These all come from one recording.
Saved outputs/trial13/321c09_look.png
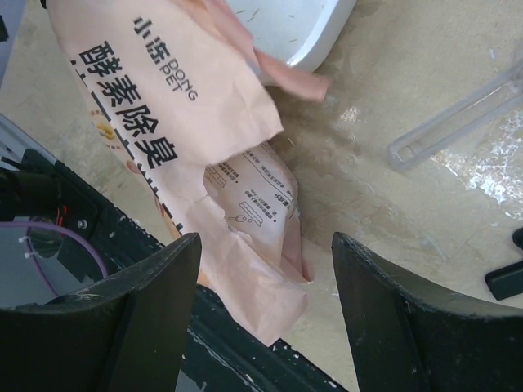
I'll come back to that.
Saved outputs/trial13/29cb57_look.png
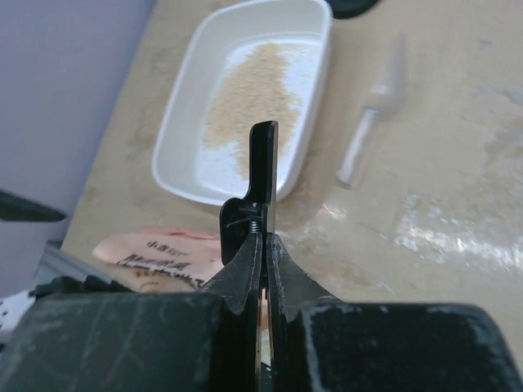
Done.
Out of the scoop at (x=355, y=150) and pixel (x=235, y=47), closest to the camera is the scoop at (x=355, y=150).
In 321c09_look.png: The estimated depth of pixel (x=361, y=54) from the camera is 12.0 inches.
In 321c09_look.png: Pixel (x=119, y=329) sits 2.8 inches from the camera.
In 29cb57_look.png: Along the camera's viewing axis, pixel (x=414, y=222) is 16.8 inches out.
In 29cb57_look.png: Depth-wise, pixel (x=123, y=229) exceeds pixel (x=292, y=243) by 7.1 inches.
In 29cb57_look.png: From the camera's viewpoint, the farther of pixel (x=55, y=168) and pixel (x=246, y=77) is pixel (x=55, y=168).
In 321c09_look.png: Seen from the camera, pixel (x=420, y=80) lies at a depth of 11.1 inches.
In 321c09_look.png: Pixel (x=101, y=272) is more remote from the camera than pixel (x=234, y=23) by 9.0 inches.
